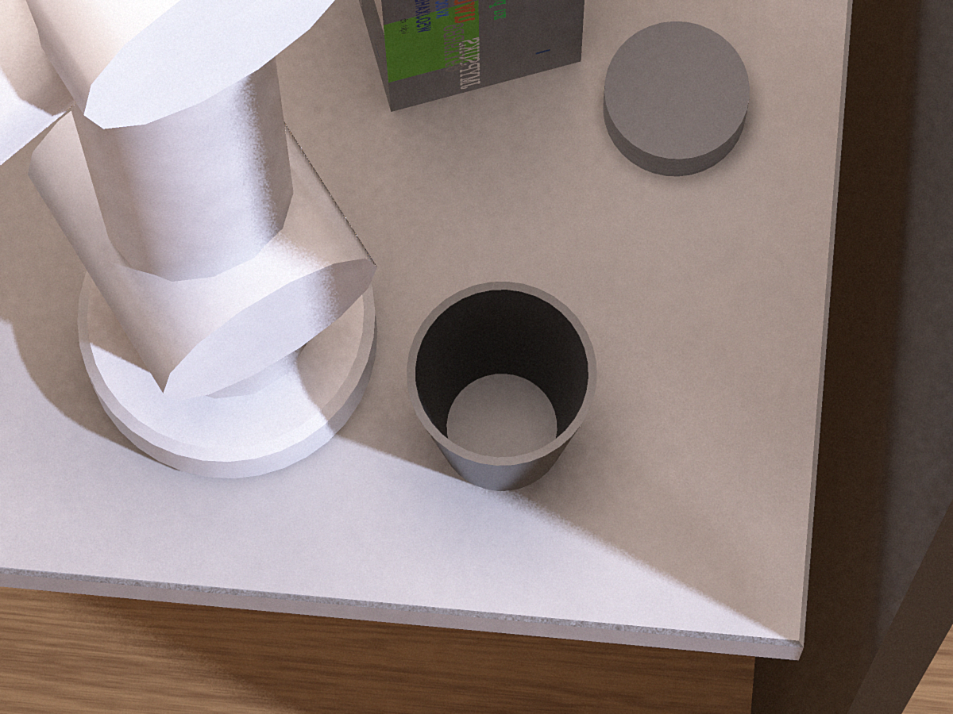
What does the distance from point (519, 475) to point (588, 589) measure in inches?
2.42

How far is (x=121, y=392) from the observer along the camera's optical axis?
146.4 centimetres

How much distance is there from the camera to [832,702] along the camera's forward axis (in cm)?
163.3

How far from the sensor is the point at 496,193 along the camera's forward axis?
1.519m

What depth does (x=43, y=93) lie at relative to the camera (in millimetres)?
1076

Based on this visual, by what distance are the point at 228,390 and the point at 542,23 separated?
0.584 ft

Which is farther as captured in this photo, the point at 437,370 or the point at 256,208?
the point at 437,370

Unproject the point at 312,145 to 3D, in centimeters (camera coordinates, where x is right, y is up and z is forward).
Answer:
(-6.2, 8.0, 152.4)

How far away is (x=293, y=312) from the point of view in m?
1.344

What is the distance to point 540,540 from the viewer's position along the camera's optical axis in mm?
1485

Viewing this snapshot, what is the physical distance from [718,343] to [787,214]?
2.25 inches

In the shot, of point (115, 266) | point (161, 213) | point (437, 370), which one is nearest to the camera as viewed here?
point (161, 213)

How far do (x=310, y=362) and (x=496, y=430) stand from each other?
7.7 centimetres

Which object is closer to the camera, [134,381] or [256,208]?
[256,208]

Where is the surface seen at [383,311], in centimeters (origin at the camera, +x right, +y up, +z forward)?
(-3.5, 1.7, 150.8)

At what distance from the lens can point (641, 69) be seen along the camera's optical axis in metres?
1.508

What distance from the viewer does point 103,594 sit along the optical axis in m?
1.506
